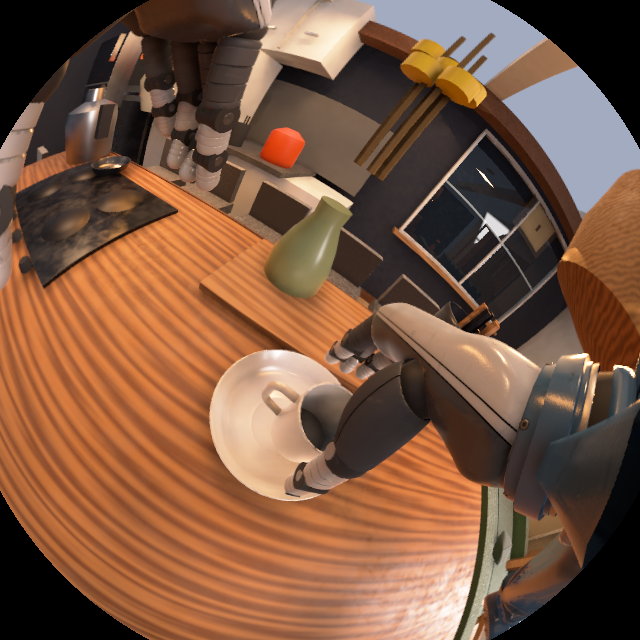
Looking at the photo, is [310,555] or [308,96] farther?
[308,96]

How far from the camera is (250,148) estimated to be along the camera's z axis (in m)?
1.385

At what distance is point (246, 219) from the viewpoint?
1.116 metres

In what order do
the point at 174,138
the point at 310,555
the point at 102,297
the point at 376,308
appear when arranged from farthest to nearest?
1. the point at 376,308
2. the point at 102,297
3. the point at 310,555
4. the point at 174,138

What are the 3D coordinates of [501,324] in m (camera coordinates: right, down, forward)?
(2.518, 0.062, 2.301)

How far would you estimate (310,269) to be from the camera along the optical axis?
465mm

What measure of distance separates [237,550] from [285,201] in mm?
1319

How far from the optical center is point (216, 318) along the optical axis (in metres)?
0.390

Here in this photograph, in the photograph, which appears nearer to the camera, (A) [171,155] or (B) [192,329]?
(A) [171,155]

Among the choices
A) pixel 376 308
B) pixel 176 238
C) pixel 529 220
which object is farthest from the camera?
pixel 529 220

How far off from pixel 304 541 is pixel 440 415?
1.123 ft

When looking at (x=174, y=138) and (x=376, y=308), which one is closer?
(x=174, y=138)

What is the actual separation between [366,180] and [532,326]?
9.958ft

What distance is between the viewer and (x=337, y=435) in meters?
0.115

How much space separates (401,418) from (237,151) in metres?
1.769

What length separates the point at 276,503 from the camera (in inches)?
9.53

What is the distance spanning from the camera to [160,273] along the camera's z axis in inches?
14.56

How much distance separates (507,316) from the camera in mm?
2131

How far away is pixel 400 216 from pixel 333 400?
2.267 meters

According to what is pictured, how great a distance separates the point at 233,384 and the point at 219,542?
0.250 metres

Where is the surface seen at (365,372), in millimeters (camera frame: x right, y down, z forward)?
(59, 68, 273)

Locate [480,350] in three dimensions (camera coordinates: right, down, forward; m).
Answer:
(0.064, 0.012, 0.070)

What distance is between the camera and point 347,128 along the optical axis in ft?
4.688
